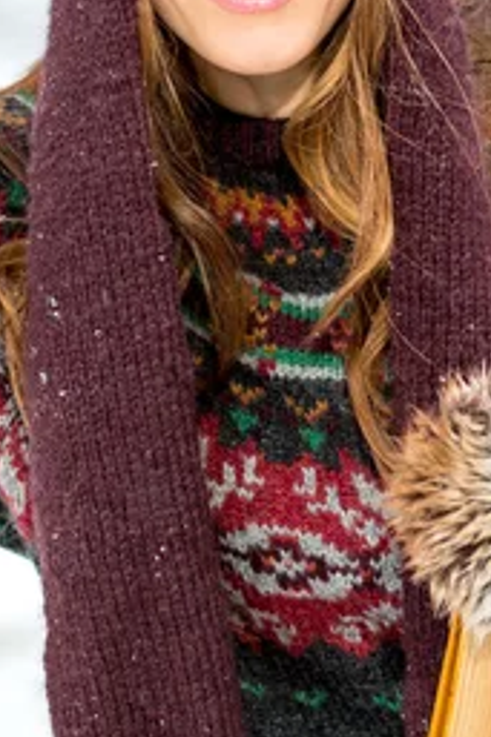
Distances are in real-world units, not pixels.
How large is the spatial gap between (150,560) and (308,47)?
0.44 meters

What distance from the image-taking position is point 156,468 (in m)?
2.08

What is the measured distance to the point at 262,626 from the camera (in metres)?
2.22

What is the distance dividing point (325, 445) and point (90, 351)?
0.22 meters

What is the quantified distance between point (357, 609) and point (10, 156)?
0.53m

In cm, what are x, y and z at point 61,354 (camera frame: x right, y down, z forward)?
(-15, -1, 210)

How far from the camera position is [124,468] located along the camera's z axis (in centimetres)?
208

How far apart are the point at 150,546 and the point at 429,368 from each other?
0.88 feet

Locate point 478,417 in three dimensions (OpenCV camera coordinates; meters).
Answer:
(0.17, 0.04, 1.87)

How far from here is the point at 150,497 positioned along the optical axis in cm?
208

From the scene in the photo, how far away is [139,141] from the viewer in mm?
2086

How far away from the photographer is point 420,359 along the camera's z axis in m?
2.05

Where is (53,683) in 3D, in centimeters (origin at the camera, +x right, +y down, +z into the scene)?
(-16, 26, 212)

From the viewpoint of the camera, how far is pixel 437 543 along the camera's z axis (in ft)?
6.14

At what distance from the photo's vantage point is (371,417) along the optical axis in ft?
6.94

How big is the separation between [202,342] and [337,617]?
27 cm

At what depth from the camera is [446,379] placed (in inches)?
79.8

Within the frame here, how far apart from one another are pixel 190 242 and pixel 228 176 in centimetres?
7
